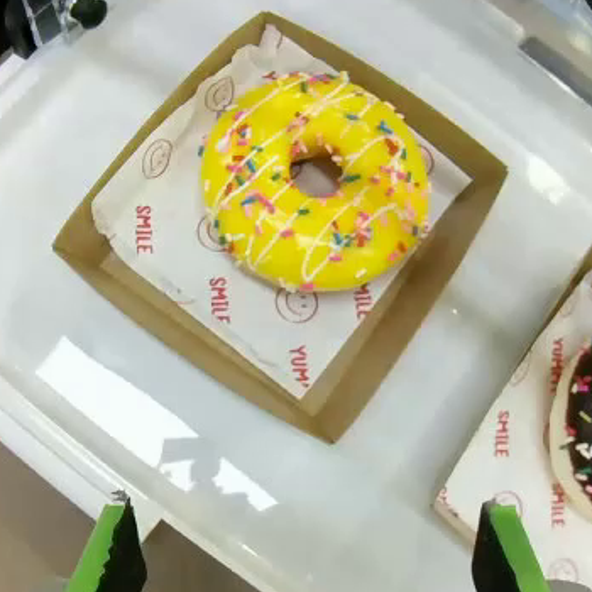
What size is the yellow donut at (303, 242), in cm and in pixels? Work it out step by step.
Actual size ≈ 8.9 cm
Opposite edges: (202, 181), (425, 181)
Size in pixels = 425 - 202 = 223 px
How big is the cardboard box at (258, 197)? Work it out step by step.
Actual size ≈ 13.6 cm
Opposite edges: (147, 120), (426, 314)
Size in pixels = sqrt((426 - 147)^2 + (314 - 120)^2) = 340 px
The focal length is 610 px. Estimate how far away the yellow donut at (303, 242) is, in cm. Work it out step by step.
Distance = focal length * actual size / size in pixels = 610 * 8.9 / 223 = 24.3 cm
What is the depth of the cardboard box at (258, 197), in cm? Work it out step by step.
Distance = focal length * actual size / size in pixels = 610 * 13.6 / 340 = 24.4 cm
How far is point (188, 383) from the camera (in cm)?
24.4
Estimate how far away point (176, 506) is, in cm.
22.9
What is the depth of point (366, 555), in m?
0.24
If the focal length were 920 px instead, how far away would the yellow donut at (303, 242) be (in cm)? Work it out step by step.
Distance = focal length * actual size / size in pixels = 920 * 8.9 / 223 = 36.7 cm
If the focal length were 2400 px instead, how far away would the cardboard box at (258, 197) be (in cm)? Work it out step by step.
Distance = focal length * actual size / size in pixels = 2400 * 13.6 / 340 = 96.0 cm
